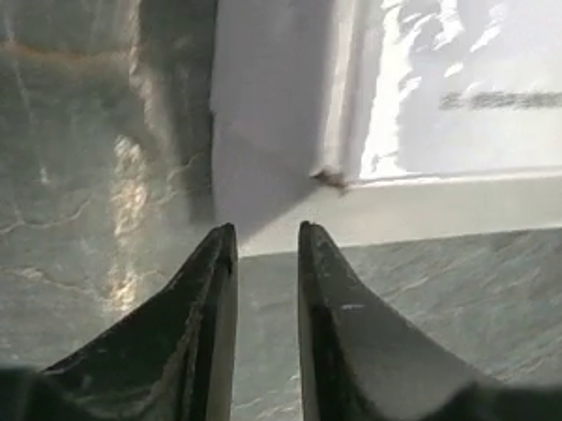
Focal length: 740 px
Please tell me the depth of the spot at pixel <128, 79> as seen from the camera. [mm] A rough figure will do. 184
Which sits further from the lens, the spot at pixel <51, 2> or the spot at pixel <353, 72>? spot at pixel <51, 2>
How far does the camera sit from the spot at pixel <257, 193>? [mm] A rough figure will do. 172
